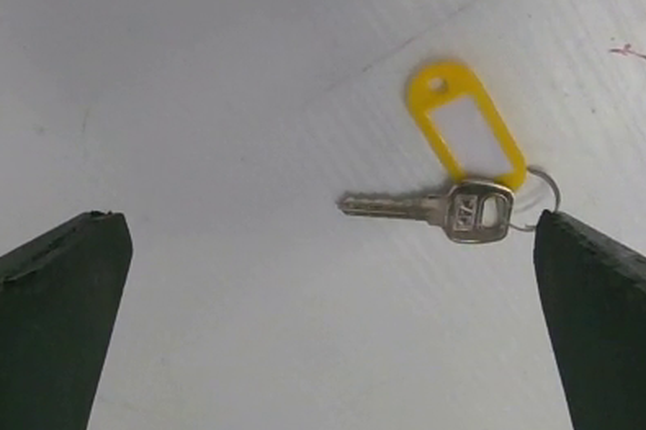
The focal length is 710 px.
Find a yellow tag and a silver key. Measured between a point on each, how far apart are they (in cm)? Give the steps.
Yellow tag: pixel (452, 107), depth ≈ 20.8 cm
Silver key: pixel (470, 211), depth ≈ 22.3 cm
Gap across the image ≈ 3.3 cm
Depth gap = 22.3 − 20.8 = 1.5 cm
Straight-line distance = √(gap across the image² + depth gap²) = √(3.3² + 1.5²) = 3.6 cm
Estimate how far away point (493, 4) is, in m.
0.19
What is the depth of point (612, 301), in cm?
10.6
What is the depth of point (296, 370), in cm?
26.8
